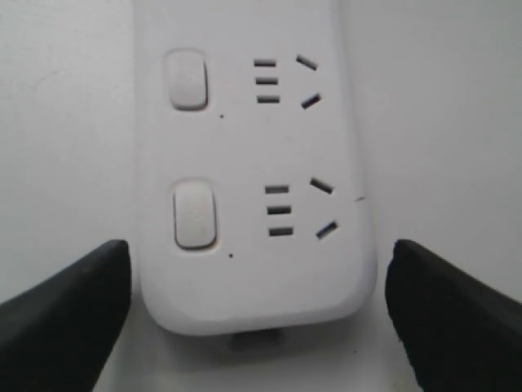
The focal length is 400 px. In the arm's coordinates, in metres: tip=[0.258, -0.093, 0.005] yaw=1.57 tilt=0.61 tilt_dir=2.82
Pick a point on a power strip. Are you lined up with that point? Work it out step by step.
Power strip: pixel (256, 233)
Spot straight below the gripper: (265, 285)
Offset right in the image ≈ -0.004 m
Offset up in the image ≈ 0.015 m
Image right, in the arm's axes = (cos(yaw), sin(yaw)) = (cos(1.57), sin(1.57)) = (0.001, 1.000)
Image up, in the arm's axes = (-sin(yaw), cos(yaw)) = (-1.000, 0.001)
Move = offset right × image right + offset up × image up = -0.004 × (0.001, 1.000) + 0.015 × (-1.000, 0.001) = (-0.015, -0.004) m
Goal = tip + move = (0.258, -0.093) + (-0.015, -0.004) = (0.243, -0.097) m
Distance to move = √((-0.015)² + (-0.004)²) = 0.016 m
Lined up (within 0.02 m)? 0.016 < 0.02, so yes
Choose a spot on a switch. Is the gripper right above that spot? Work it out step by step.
Switch: pixel (185, 73)
Spot straight below the gripper: (265, 285)
Offset right in the image ≈ -0.025 m
Offset up in the image ≈ 0.065 m
Image right, in the arm's axes = (cos(yaw), sin(yaw)) = (cos(1.57), sin(1.57)) = (0.001, 1.000)
Image up, in the arm's axes = (-sin(yaw), cos(yaw)) = (-1.000, 0.001)
Move = offset right × image right + offset up × image up = -0.025 × (0.001, 1.000) + 0.065 × (-1.000, 0.001) = (-0.065, -0.025) m
Goal = tip + move = (0.258, -0.093) + (-0.065, -0.025) = (0.193, -0.118) m
Distance to move = √((-0.065)² + (-0.025)²) = 0.070 m
Lined up (within 0.02 m)? 0.070 ≥ 0.02, so no
